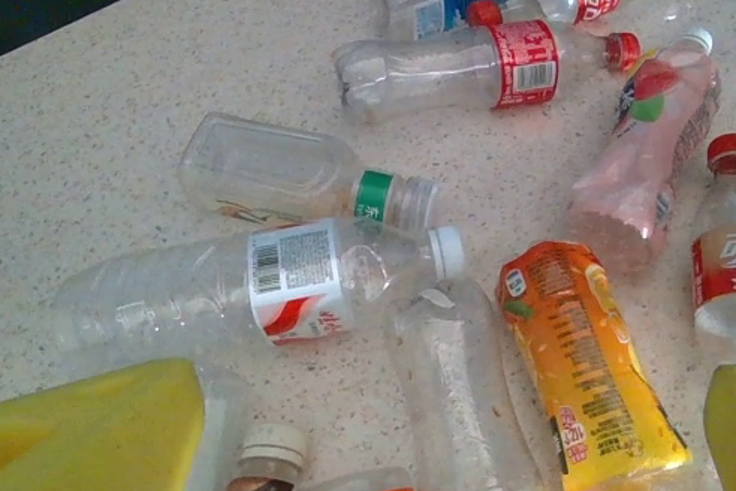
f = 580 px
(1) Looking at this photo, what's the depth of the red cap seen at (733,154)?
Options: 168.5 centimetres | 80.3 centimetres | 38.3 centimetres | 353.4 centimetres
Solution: 38.3 centimetres
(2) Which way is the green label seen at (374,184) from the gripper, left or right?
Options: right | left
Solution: left
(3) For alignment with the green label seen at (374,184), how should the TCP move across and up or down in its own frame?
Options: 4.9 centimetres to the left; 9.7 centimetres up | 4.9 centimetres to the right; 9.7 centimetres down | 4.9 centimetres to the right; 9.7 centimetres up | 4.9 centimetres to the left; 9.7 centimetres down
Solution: 4.9 centimetres to the left; 9.7 centimetres down
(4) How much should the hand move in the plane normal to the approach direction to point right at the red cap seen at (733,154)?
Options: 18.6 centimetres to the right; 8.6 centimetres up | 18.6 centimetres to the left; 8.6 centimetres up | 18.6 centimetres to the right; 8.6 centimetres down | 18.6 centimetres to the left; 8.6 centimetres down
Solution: 18.6 centimetres to the right; 8.6 centimetres down
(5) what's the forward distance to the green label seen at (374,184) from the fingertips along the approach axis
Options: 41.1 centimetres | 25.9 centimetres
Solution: 25.9 centimetres
